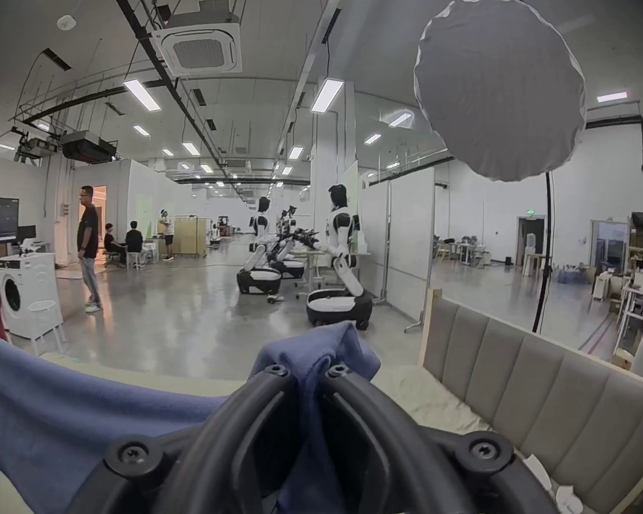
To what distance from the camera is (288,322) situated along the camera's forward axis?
279.4 cm

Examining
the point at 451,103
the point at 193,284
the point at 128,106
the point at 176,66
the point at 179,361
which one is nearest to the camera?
the point at 451,103

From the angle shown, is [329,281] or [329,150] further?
[329,150]

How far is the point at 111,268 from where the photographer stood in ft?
15.856

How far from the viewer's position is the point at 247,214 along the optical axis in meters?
7.563

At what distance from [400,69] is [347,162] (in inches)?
115.47

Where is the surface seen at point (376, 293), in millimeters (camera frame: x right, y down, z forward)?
(875, 585, 3739)

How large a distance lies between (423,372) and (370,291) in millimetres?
2961

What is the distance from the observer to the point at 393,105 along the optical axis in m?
6.635

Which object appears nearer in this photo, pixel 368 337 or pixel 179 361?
pixel 179 361

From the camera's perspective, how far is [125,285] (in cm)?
363.4

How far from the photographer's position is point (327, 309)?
8.112 feet

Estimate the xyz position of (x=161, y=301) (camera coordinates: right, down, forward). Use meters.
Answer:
(-2.425, 0.692, 3.077)

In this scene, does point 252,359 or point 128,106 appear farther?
point 128,106

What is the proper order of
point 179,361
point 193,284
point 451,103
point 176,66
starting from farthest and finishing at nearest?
point 193,284
point 176,66
point 179,361
point 451,103

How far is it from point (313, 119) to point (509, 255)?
9.240 metres

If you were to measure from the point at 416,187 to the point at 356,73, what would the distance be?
465.7 cm

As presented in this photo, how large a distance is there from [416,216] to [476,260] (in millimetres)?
8028

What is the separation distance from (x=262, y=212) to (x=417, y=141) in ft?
23.566

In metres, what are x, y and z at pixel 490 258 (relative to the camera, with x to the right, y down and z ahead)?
(7.201, 0.055, 8.639)

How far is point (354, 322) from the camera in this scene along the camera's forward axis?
97.70 inches

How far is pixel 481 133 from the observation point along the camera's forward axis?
833 millimetres

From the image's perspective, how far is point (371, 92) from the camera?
19.780ft
